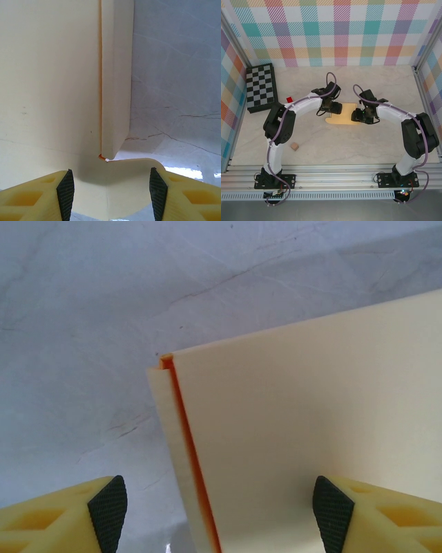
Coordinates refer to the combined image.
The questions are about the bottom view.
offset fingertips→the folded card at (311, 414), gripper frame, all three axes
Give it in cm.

3.2 cm right, 2.2 cm up, 1.3 cm forward

